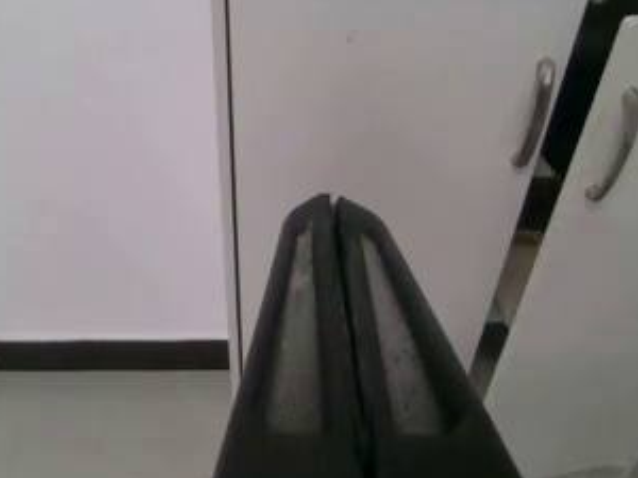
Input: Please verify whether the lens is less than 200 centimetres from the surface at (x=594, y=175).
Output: yes
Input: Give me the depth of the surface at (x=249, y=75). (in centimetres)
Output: 53.1 centimetres
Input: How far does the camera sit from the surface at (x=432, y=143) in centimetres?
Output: 60.0 centimetres
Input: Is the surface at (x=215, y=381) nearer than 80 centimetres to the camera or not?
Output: no
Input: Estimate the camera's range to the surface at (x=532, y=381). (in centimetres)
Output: 85.7 centimetres
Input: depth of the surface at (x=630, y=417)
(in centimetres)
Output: 92.7 centimetres
